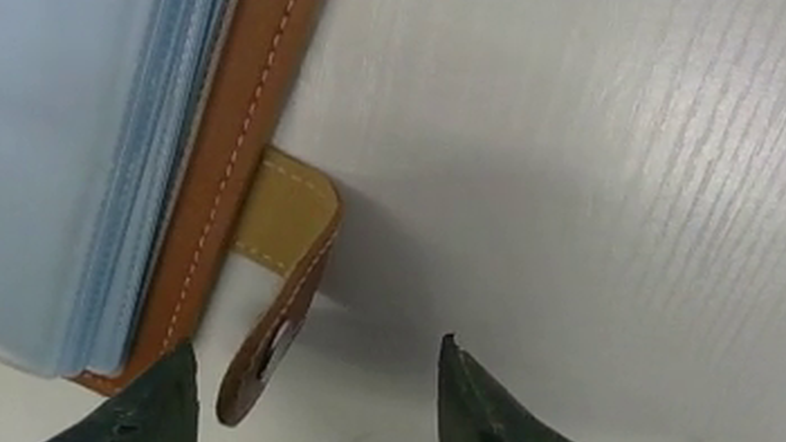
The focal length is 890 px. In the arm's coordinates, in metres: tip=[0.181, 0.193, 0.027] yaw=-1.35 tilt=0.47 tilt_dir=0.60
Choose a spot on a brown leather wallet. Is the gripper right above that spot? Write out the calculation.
Brown leather wallet: at (288, 198)
Where the gripper would land: (335, 328)
Gap right in the picture ≈ -0.006 m
Gap up in the picture ≈ 0.026 m
Picture right, in the arm's axes = (cos(yaw), sin(yaw)) = (cos(-1.35), sin(-1.35)) = (0.219, -0.976)
Picture up, in the arm's axes = (-sin(yaw), cos(yaw)) = (0.976, 0.219)
Move = gap right × picture right + gap up × picture up = -0.006 × (0.219, -0.976) + 0.026 × (0.976, 0.219) = (0.024, 0.012) m
Goal = tip + move = (0.181, 0.193) + (0.024, 0.012) = (0.205, 0.205) m
Length of the move = √(0.024² + 0.012²) = 0.027 m
Lined up (within 0.02 m)? 0.027 ≥ 0.02, so no
